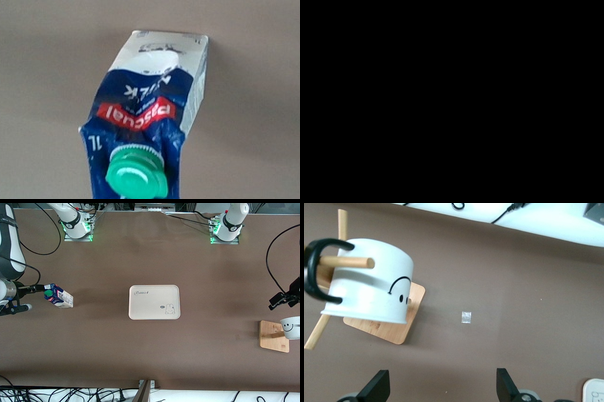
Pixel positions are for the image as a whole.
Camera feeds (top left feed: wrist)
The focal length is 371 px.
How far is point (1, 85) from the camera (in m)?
0.397
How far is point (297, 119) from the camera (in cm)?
39.6
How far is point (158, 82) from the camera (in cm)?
25.1
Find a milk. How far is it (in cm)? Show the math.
Location: (147, 153)
Endpoints: (82, 126), (184, 141)
Size in pixels = sqrt((184 - 82)**2 + (141 - 126)**2) = 103 px
True size ~ 5.6 cm
Depth = focal length * true size / size in pixels = 371 * 5.6 / 103 = 20.2 cm
